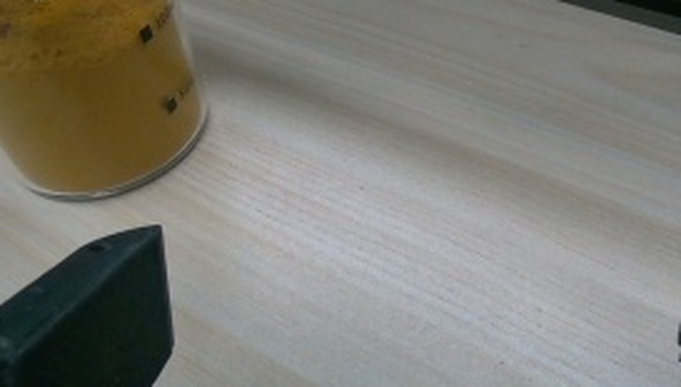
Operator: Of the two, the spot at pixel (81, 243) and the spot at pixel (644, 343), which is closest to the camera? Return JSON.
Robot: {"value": "spot at pixel (644, 343)"}
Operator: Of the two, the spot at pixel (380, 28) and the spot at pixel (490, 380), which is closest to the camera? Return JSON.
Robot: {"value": "spot at pixel (490, 380)"}
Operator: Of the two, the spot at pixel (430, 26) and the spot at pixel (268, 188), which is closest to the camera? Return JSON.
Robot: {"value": "spot at pixel (268, 188)"}
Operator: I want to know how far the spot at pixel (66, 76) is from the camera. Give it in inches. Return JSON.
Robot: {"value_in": 6.7}
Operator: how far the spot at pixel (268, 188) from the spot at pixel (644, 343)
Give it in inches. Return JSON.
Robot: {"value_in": 5.4}
